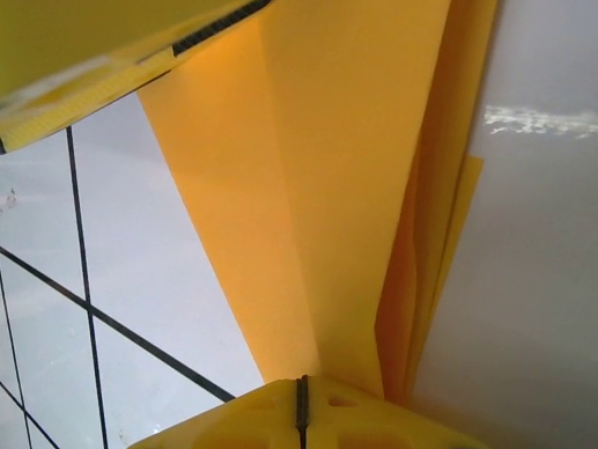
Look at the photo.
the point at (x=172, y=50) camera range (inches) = 3
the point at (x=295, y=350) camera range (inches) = 4
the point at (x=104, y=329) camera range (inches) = 6
